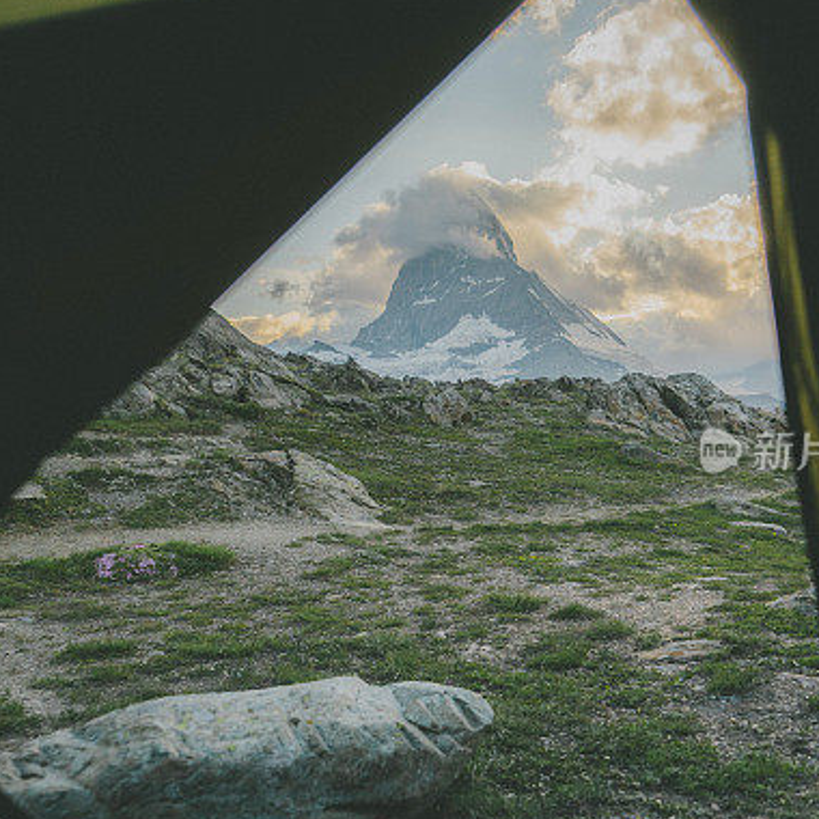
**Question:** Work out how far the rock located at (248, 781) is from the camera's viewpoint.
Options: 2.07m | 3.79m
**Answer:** 2.07m

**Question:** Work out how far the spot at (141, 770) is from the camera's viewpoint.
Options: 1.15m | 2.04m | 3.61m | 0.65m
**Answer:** 2.04m

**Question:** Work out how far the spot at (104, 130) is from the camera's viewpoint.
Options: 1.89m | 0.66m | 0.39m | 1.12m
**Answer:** 1.12m

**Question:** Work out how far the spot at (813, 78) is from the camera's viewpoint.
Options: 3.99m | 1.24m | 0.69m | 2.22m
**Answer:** 1.24m

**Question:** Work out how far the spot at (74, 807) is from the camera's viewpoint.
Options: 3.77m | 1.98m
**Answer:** 1.98m

